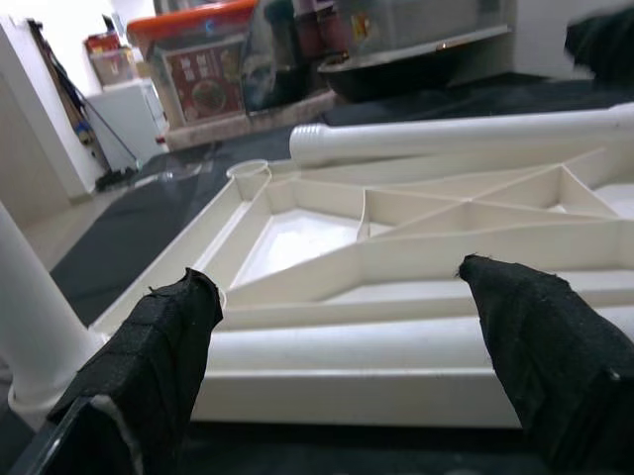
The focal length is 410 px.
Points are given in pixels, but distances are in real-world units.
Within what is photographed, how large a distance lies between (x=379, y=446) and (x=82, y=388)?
150mm

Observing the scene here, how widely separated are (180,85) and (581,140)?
0.99m

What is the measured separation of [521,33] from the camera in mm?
826

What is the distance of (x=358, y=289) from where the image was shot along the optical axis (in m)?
0.27

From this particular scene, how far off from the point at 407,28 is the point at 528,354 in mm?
848

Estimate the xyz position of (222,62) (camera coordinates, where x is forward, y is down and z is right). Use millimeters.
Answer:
(1065, -462, -261)

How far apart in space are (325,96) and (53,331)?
1049 millimetres

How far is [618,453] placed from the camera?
0.198 feet

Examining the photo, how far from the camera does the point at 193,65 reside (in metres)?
1.05

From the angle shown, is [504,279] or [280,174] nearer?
[504,279]

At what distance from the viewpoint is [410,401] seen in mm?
165

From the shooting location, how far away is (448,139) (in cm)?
38.9

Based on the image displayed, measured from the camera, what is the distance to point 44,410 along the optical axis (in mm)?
196

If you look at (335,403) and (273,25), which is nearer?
(335,403)

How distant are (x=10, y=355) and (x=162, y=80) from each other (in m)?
1.03

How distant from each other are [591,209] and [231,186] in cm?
34.0

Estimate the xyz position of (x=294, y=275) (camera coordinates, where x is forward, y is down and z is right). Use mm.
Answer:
(260, 25, -17)

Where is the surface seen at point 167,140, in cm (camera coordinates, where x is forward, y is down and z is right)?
(108.0, -26.1, -41.1)

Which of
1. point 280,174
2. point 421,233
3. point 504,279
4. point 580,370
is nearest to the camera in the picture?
point 580,370

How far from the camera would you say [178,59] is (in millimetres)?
1043

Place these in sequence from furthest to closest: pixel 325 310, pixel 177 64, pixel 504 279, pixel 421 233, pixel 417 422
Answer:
pixel 177 64, pixel 421 233, pixel 325 310, pixel 417 422, pixel 504 279

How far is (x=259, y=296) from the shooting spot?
25.2 centimetres

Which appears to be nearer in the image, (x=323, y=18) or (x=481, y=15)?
(x=481, y=15)
